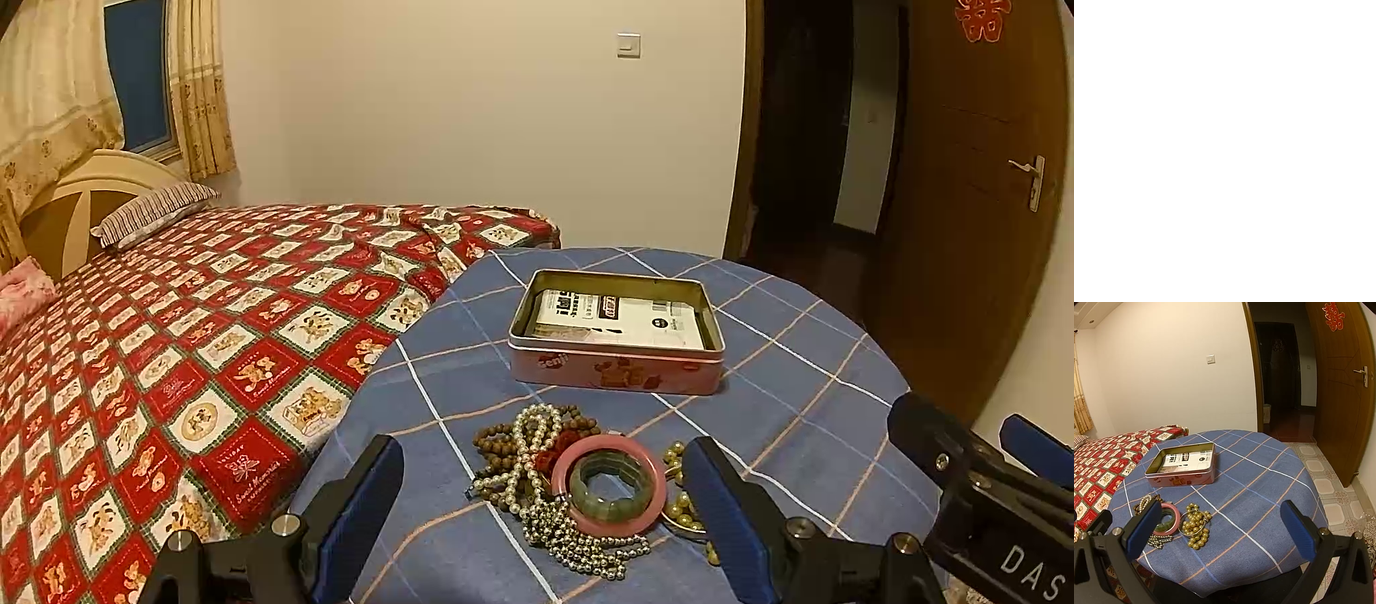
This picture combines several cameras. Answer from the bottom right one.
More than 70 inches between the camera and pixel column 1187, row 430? Nope
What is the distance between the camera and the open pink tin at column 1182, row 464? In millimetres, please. 458 millimetres
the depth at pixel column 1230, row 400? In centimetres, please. 151.8 centimetres
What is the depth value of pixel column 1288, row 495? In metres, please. 0.284 metres
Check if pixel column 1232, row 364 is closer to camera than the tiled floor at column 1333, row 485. Nope
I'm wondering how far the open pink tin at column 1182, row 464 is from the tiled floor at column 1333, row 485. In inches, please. 49.7 inches
